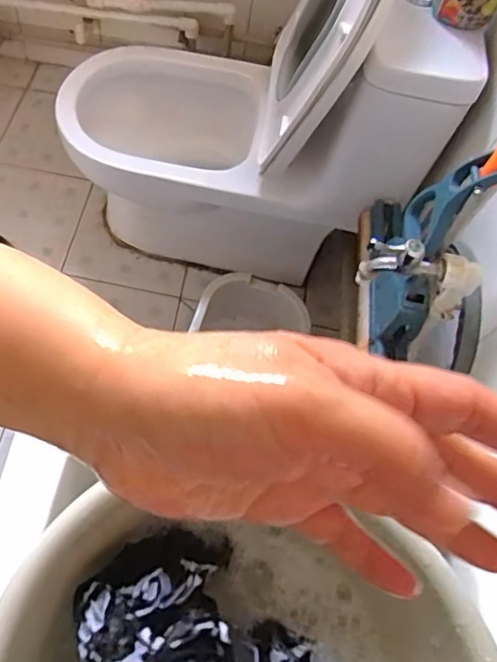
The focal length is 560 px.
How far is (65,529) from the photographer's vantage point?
15.87 inches

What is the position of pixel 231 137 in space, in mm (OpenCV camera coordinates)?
(-40, -471, 1313)

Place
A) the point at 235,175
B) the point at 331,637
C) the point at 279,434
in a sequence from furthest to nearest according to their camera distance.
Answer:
the point at 235,175 > the point at 331,637 > the point at 279,434

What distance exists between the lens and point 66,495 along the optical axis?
1.326ft

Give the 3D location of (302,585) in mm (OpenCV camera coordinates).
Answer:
(39, 197, 499)

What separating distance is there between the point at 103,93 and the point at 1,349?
50.28 inches

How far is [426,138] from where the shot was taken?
84.1cm

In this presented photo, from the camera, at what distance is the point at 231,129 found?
4.269 feet

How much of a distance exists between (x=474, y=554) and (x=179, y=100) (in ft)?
4.071

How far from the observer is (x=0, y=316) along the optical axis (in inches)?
7.20

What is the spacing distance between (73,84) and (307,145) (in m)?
0.508

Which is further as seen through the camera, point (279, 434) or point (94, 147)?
point (94, 147)

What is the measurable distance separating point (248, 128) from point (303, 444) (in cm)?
123.5

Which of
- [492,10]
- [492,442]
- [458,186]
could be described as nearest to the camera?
[492,442]

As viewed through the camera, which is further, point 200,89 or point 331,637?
point 200,89

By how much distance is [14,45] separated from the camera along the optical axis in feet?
5.086

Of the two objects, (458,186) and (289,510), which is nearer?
(289,510)

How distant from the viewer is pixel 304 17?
91.1 centimetres

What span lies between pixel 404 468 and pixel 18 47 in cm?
182.4

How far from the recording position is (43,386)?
17.7 centimetres

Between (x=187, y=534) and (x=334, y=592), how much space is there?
12.5 cm

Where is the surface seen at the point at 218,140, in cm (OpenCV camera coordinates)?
(-7.4, -46.9, 132.9)

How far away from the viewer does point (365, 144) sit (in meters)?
0.875
